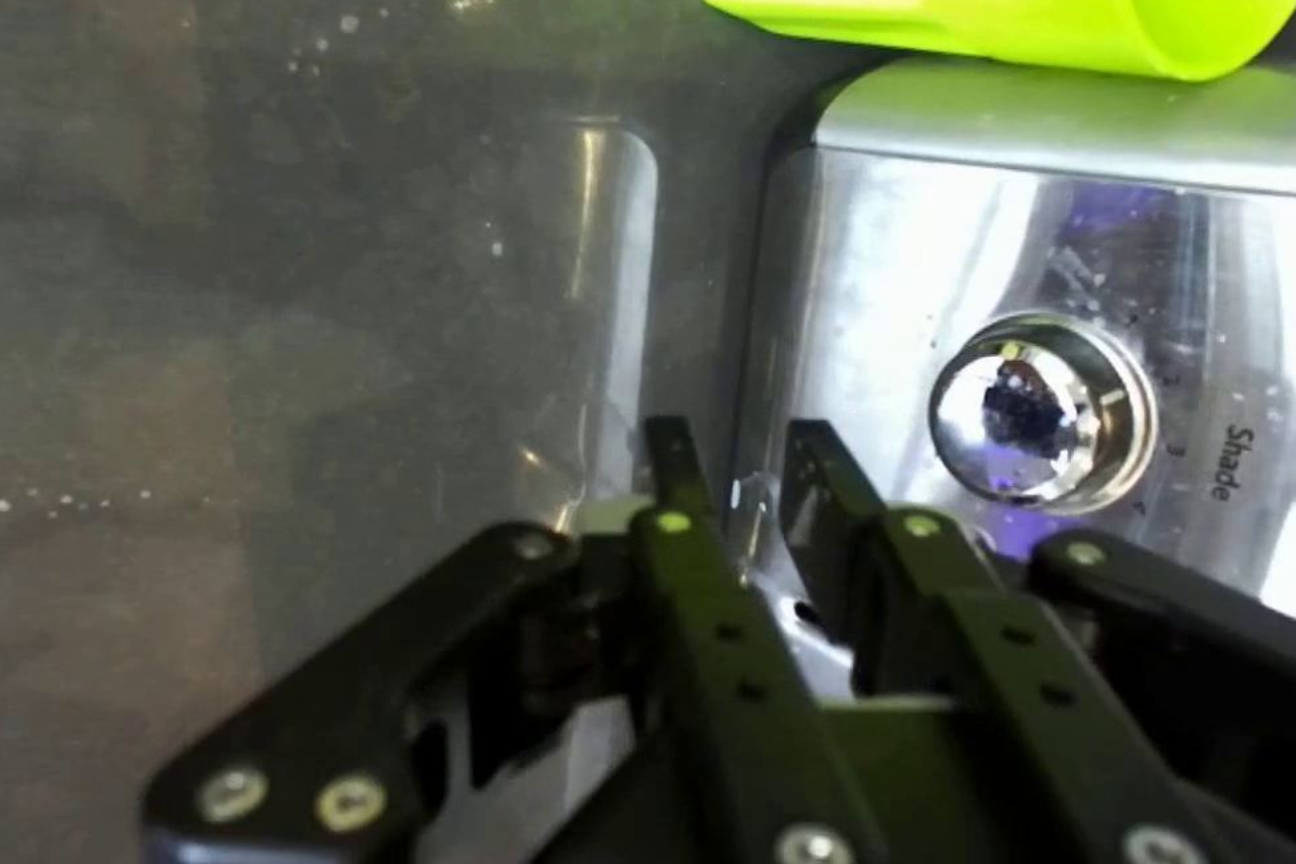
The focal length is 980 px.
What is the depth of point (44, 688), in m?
0.205
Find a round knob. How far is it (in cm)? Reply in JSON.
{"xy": [1041, 413], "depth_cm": 18.4}
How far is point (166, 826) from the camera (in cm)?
7.6
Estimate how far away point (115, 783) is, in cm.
21.9
